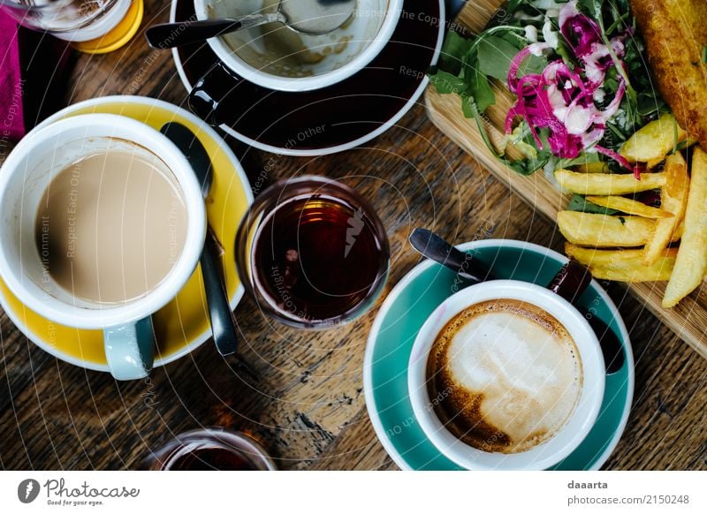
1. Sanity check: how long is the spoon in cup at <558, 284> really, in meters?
0.125 m.
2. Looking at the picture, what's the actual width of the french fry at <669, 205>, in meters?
0.013 m.
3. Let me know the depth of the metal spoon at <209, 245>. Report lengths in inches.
19.4 in.
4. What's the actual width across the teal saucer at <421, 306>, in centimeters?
14.5 cm.
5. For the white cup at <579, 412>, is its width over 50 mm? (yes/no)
Yes.
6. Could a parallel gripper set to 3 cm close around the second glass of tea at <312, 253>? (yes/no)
No.
